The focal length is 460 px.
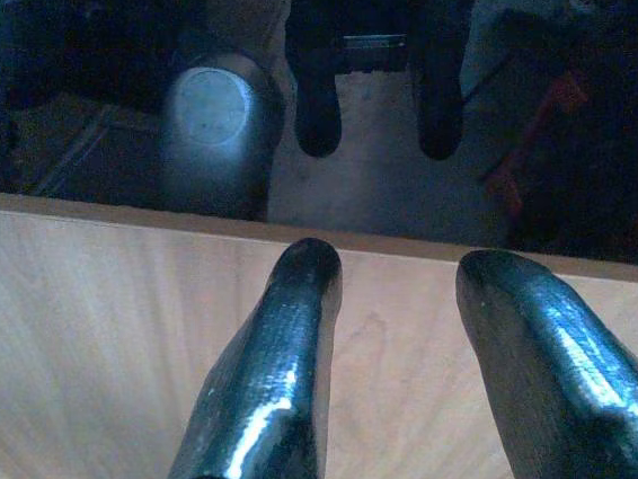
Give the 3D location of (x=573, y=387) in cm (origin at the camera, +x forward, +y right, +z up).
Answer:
(5.6, 3.2, -1.9)

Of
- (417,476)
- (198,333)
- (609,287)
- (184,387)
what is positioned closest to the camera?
(609,287)

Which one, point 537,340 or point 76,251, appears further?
point 76,251

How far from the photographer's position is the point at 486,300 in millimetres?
81

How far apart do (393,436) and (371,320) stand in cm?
13.9

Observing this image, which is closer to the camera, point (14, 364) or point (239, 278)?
point (239, 278)

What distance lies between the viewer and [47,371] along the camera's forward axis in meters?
0.261

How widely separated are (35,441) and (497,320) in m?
0.372

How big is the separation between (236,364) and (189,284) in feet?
0.474

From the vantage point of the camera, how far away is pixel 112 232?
17.7cm

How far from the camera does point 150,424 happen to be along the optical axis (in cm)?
30.5

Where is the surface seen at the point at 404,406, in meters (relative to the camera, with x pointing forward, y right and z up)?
(0.272, 0.051, -0.100)

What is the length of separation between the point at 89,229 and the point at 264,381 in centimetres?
14.6

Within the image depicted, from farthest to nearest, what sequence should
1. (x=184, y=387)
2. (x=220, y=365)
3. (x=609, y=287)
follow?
(x=184, y=387) → (x=609, y=287) → (x=220, y=365)

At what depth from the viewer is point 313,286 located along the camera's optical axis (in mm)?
75

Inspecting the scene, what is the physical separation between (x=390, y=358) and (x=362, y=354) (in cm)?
1.5

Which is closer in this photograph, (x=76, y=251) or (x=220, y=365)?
(x=220, y=365)

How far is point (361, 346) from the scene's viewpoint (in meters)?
0.225

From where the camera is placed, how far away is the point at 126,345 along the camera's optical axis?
0.237m

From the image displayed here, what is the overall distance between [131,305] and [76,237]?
45 mm

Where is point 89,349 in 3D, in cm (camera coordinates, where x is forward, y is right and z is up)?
(24.2, -12.0, -5.8)

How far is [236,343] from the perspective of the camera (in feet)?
0.212

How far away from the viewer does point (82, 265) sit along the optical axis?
193mm
